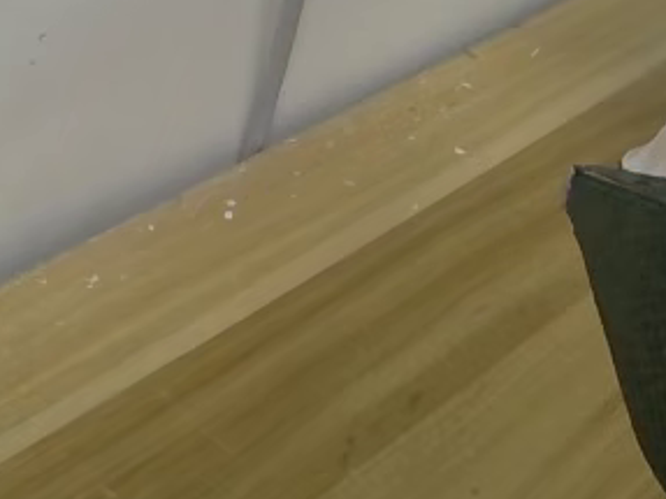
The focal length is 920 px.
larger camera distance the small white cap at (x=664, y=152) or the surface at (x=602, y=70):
surface at (x=602, y=70)
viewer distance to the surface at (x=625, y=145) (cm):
38.2
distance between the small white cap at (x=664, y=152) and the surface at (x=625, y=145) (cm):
4.7
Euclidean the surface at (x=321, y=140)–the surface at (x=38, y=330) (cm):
13.3
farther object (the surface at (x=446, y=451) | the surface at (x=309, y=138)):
surface at (x=309, y=138)
